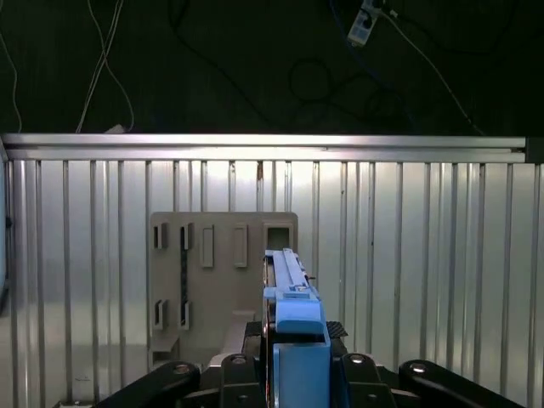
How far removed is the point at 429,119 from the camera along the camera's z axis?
1.308m

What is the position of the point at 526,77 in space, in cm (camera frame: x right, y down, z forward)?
(100.3, -50.8, 130.5)

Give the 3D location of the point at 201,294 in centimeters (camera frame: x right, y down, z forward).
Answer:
(-9.7, 12.3, 47.6)

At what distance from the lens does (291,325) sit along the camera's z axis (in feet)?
0.408

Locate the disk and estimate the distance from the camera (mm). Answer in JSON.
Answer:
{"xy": [289, 289], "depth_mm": 155}

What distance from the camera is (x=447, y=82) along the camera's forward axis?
4.271 ft

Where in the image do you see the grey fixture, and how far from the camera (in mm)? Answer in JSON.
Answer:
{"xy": [223, 280], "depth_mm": 475}

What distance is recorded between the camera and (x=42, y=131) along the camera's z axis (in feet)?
4.323

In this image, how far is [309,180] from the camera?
0.480 metres

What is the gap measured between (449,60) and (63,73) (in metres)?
1.511

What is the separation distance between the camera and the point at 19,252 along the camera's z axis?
0.481m

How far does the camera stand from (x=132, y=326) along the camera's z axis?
1.597 ft

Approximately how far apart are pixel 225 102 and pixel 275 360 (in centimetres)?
129.2

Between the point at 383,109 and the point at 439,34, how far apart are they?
14.21 inches

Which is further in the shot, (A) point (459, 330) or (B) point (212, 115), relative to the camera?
(B) point (212, 115)

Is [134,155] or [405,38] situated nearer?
[134,155]

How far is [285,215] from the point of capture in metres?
0.474

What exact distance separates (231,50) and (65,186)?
1015mm
